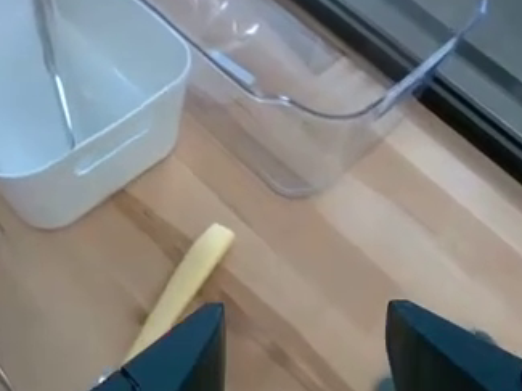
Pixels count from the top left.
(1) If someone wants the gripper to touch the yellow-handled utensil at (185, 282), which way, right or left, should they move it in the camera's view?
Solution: left
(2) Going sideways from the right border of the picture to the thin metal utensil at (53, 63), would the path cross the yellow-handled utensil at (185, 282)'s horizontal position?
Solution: yes
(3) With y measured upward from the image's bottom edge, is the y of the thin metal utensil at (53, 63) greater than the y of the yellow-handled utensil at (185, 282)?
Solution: yes
